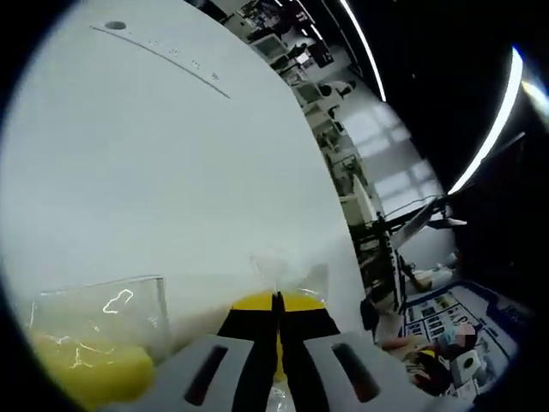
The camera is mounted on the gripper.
[INFO] true distance pixel column 304, row 107 to pixel column 390, row 253: 2837 millimeters
[INFO] pixel column 390, row 253 vs pixel column 189, row 139 closest: pixel column 189, row 139
[INFO] pixel column 206, row 215 distance from pixel column 189, row 139: 82 millimeters
[INFO] distance from camera to pixel column 304, row 107: 2696 millimeters
[INFO] range pixel column 366, row 305 to pixel column 398, row 154: 5008 millimeters
[INFO] range to pixel column 366, row 305: 389 millimeters
